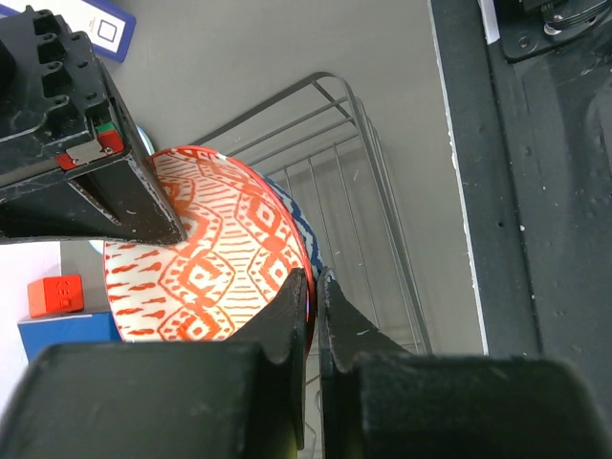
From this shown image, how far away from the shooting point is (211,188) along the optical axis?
0.587 ft

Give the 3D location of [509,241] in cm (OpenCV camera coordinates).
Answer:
(15.8, 0.9, 29.7)

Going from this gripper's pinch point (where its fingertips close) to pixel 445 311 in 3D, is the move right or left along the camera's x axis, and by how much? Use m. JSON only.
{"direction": "right", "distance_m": 0.113}

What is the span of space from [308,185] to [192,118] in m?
0.210

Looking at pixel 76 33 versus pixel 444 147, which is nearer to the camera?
pixel 76 33

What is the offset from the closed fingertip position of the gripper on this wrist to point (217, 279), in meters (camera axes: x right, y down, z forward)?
(-0.051, 0.007, 0.051)

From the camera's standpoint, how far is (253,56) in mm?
439

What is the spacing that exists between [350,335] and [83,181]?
0.119 meters

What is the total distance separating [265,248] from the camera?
188 millimetres

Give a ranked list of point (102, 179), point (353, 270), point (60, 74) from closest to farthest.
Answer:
point (60, 74)
point (102, 179)
point (353, 270)

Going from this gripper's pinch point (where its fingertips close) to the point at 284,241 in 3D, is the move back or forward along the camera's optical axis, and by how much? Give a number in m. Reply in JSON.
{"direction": "forward", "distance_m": 0.032}

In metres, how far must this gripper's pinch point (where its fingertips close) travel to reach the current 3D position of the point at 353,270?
0.219

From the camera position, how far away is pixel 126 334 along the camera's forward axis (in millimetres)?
185

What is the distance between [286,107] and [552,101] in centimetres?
25.1

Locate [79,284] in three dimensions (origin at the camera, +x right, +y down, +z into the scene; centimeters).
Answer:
(-39.7, 9.3, 63.6)

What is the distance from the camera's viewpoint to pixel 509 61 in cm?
29.1

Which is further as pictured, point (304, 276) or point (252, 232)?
point (252, 232)

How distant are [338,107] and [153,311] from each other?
0.865ft

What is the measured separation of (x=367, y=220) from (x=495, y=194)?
0.369 feet

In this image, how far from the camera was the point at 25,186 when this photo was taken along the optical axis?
0.374 ft

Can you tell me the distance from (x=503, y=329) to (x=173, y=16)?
56.3 cm

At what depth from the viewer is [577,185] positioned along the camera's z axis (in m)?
0.266

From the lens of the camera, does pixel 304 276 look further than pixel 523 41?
No

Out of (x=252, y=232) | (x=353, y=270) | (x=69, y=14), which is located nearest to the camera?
(x=252, y=232)

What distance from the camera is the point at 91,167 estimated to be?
4.67 inches

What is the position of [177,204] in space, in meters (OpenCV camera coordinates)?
(-0.067, -0.013, 0.187)

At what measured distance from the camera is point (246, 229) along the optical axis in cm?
18.9
